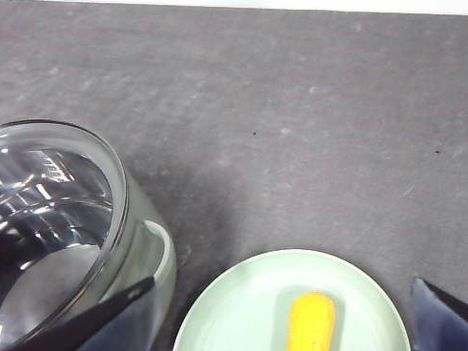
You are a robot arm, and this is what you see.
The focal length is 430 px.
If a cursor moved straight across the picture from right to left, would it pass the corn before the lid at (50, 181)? yes
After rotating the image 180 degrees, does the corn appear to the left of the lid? yes
